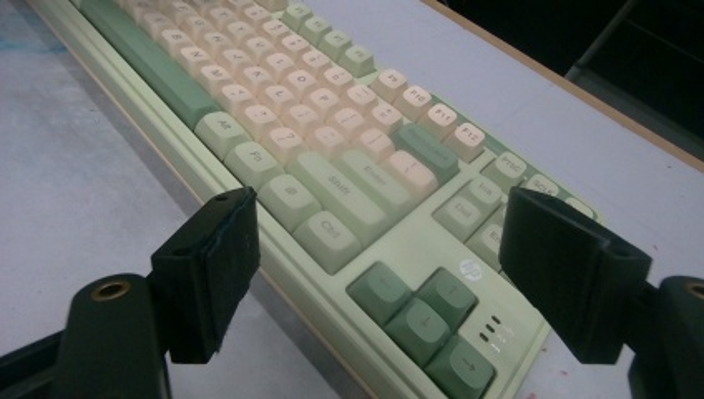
Could you figure out which of the point at (412, 177) and the point at (234, 25) is farther away?
point at (234, 25)
what is distance of the point at (550, 103) to the camera
Measure in cm. Leave out the unit.
34.6
From the camera, how far is the point at (495, 300), in cm? Leave out the unit.
14.5
What distance is the point at (563, 240) from the camera at, in cm? Leave out the unit.
7.6
Can you tell me whether the point at (581, 310) or the point at (34, 147) is closer to the camera?
point at (581, 310)
